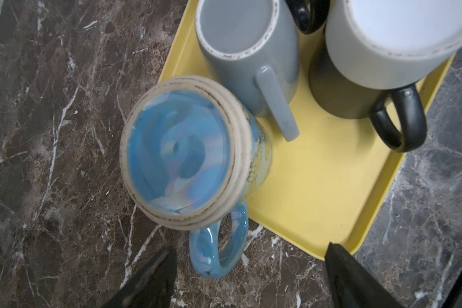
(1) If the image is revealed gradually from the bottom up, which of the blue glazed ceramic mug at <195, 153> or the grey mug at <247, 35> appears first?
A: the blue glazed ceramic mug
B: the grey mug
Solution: A
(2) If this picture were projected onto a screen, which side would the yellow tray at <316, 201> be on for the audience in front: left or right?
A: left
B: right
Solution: B
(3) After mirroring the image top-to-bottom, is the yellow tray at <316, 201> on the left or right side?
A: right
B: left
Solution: A
